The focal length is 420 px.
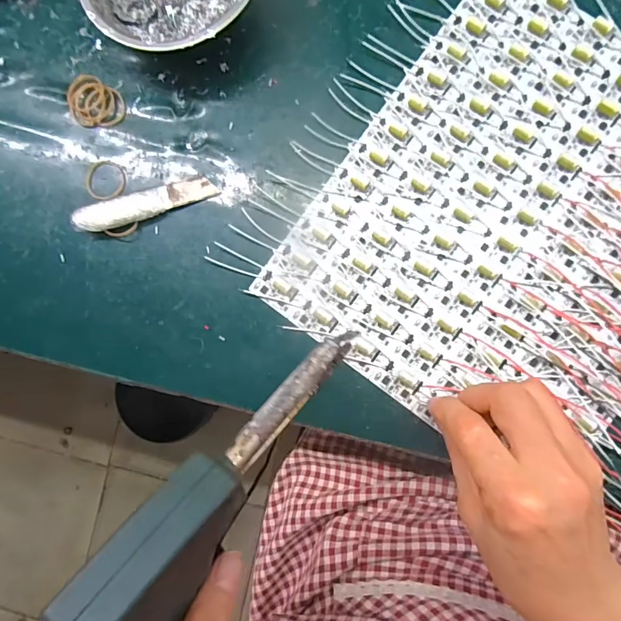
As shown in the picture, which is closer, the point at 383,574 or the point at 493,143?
the point at 493,143

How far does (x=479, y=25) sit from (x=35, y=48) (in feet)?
1.084

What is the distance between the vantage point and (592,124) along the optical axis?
283 mm

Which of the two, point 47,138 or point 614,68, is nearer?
point 614,68

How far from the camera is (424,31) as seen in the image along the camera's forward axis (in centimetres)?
29.4

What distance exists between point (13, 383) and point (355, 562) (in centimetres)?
111.3

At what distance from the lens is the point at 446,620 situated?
0.288 metres

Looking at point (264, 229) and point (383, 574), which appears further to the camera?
point (383, 574)

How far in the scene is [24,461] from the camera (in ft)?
3.762

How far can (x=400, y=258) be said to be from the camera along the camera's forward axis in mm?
289

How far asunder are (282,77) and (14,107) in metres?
0.209

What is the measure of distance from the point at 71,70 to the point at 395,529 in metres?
0.448

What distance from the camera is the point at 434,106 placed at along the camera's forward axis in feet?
0.960

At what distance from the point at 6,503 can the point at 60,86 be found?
1237 millimetres

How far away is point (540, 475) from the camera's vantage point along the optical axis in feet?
0.653

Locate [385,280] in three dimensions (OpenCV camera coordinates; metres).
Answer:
(0.051, -0.021, 0.290)

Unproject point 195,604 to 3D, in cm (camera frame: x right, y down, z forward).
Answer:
(-5.5, 14.0, 20.1)

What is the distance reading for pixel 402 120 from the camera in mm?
295

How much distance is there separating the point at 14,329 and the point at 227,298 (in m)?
0.163

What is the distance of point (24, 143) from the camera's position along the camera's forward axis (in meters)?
0.317

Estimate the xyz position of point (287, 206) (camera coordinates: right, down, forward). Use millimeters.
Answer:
(-16, -74, 298)
